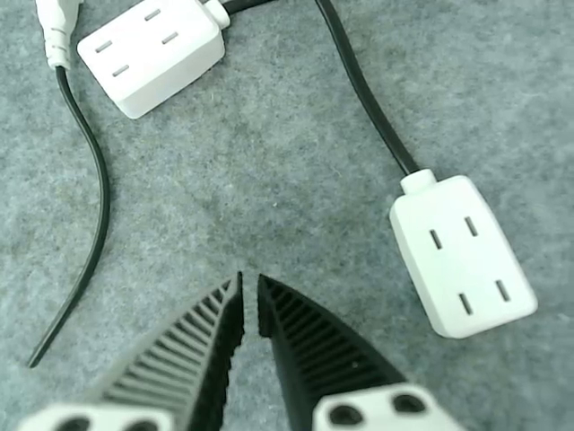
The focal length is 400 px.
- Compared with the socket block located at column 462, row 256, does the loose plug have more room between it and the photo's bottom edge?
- yes
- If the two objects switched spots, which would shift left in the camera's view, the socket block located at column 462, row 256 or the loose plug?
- the socket block
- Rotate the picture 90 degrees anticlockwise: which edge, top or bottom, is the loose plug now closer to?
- bottom
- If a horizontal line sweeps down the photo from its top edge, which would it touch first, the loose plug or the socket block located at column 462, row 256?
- the loose plug
